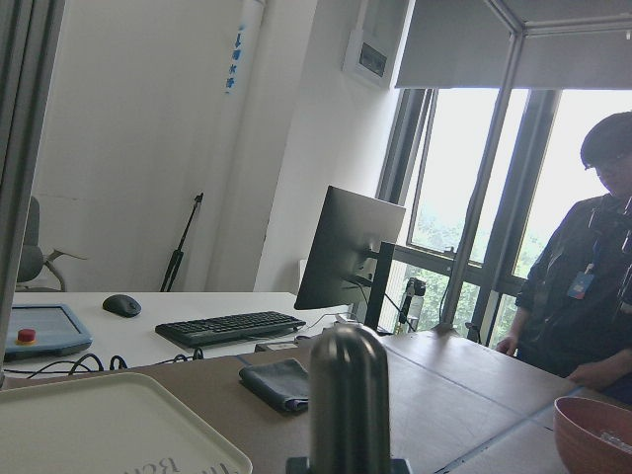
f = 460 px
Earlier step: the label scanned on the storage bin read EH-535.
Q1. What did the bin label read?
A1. The bin label read EH-535.

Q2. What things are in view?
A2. Monitor, keyboard, mouse, cloth, tray, bowl, bottle, person

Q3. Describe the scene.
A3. A table holds a folded dark cloth, a pale tray and a reddish bowl, with a rounded metallic object close to the camera. Behind it is a white desk with a keyboard and mouse, and a monitor stands nearby. A person in dark clothing stands at the right by large, bright windows.

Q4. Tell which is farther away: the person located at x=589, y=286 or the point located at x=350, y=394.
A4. the person

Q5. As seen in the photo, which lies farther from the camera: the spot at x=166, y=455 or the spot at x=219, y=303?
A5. the spot at x=219, y=303

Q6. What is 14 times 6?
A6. It's 84

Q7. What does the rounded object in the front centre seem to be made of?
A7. Metal

